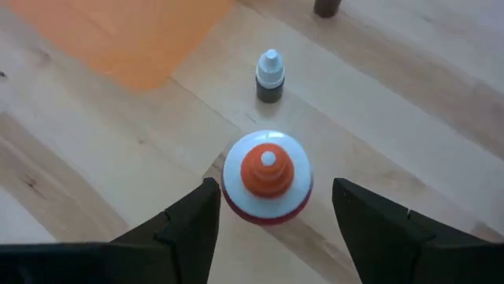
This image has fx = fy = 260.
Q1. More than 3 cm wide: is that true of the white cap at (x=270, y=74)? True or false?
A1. False.

